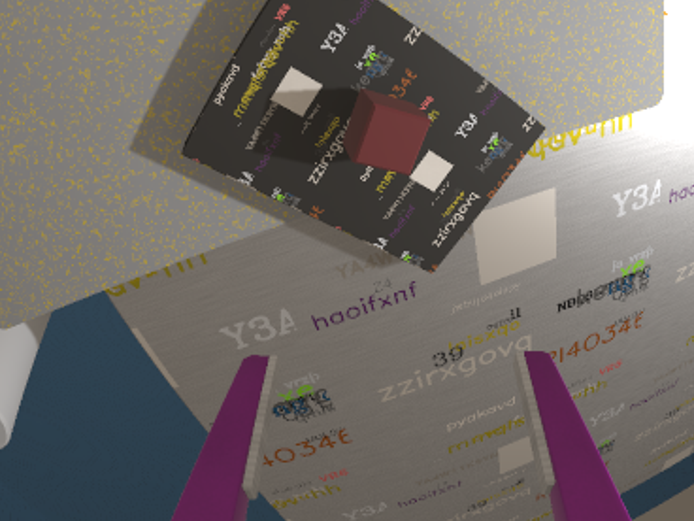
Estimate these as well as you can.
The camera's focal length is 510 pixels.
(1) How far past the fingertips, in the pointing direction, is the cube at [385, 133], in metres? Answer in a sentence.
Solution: Along the tool axis, the cube at [385, 133] sits beyond the tool tip by 0.14 metres.
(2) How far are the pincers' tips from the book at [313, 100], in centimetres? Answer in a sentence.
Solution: The distance from the fingertips to the book at [313, 100] is 17 centimetres.
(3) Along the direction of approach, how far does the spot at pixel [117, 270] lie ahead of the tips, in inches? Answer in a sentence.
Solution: The spot at pixel [117, 270] lies ahead of the gripper tips, along the gripper axis, by 6 inches.
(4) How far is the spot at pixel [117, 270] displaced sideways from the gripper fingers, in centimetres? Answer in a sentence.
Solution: To line the gripper up with the spot at pixel [117, 270], it needs to move 18 centimetres left.
